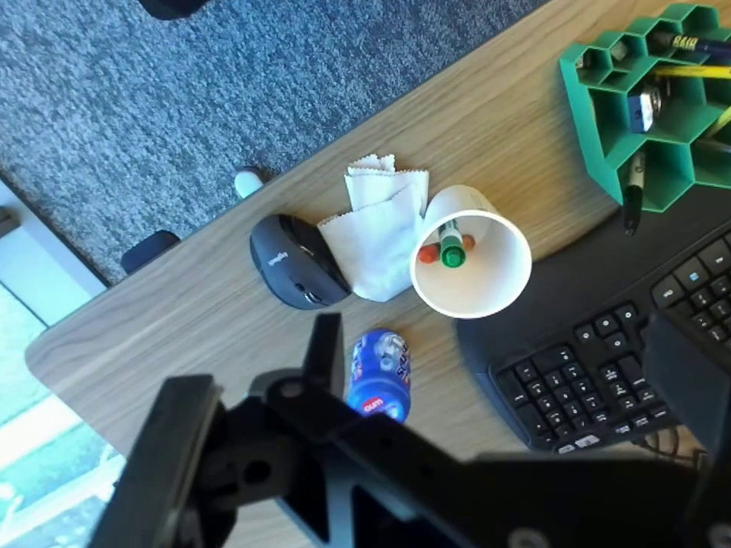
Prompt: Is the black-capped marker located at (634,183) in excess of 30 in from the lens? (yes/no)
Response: No

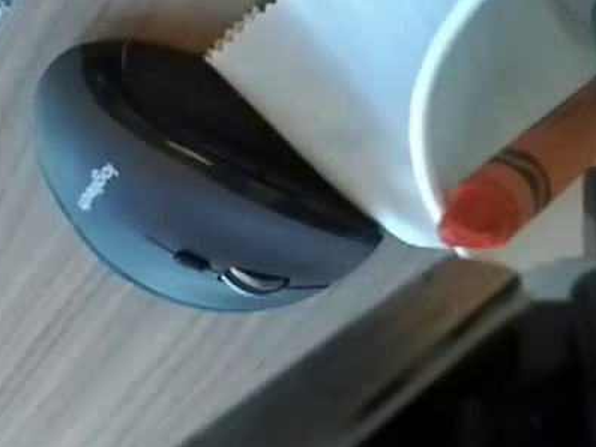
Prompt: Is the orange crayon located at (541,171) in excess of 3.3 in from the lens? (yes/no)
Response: Yes

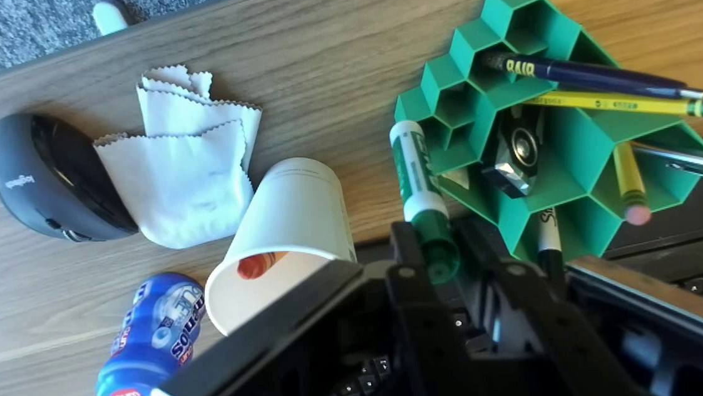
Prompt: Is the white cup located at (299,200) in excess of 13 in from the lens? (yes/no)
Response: No

